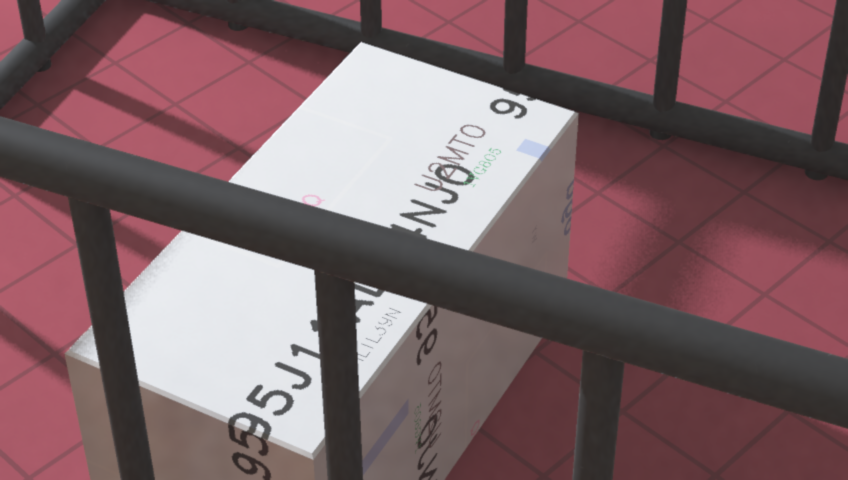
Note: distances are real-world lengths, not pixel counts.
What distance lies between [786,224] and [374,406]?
18.3cm

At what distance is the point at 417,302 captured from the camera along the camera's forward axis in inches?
15.84

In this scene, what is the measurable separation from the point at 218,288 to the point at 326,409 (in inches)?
3.30

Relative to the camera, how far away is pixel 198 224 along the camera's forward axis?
308 millimetres

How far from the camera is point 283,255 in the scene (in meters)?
0.304

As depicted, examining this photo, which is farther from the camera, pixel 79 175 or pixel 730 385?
pixel 79 175

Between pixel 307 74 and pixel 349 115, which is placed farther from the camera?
pixel 307 74

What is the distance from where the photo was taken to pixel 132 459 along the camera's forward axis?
36.8 centimetres

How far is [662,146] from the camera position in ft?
1.809

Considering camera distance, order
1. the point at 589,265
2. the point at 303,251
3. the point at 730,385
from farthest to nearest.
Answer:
the point at 589,265 → the point at 303,251 → the point at 730,385

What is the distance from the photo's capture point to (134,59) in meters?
0.586

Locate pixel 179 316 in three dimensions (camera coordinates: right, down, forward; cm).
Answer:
(-5.5, 1.7, 40.0)

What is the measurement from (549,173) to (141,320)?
0.369ft

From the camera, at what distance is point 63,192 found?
1.041 feet

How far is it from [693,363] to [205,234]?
0.287ft

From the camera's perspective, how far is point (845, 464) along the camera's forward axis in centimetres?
45.7

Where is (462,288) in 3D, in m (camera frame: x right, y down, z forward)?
(0.006, 0.008, 0.292)
